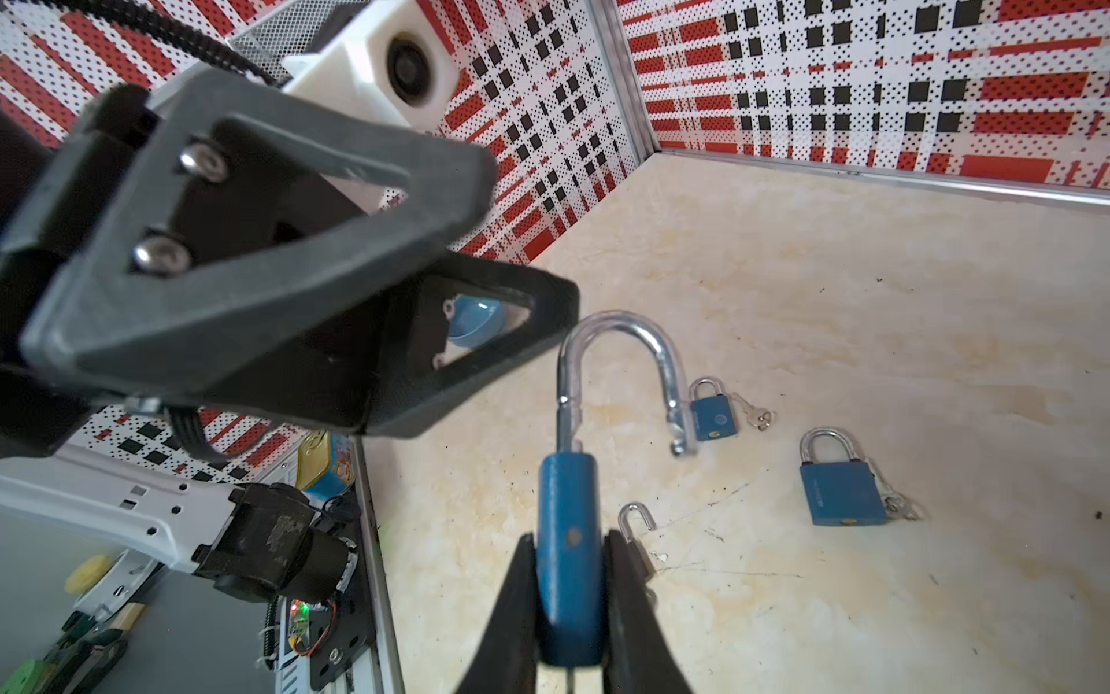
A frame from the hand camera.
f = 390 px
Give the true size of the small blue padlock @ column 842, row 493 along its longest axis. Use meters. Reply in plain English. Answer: The real-world length of the small blue padlock @ column 842, row 493 comes to approximately 0.072 meters.
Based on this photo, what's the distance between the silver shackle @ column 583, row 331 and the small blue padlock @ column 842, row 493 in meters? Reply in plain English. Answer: Taking depth into account, the silver shackle @ column 583, row 331 and the small blue padlock @ column 842, row 493 are 0.283 meters apart.
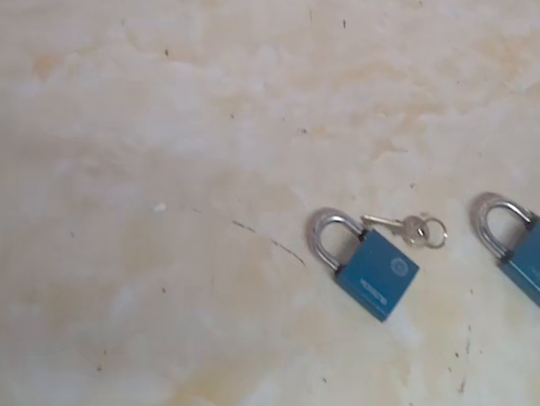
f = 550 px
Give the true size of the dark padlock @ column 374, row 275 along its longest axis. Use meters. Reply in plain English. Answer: The real-world length of the dark padlock @ column 374, row 275 comes to approximately 0.064 meters.
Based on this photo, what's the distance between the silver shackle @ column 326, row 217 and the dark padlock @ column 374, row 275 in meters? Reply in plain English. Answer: Taking depth into account, the silver shackle @ column 326, row 217 and the dark padlock @ column 374, row 275 are 0.043 meters apart.
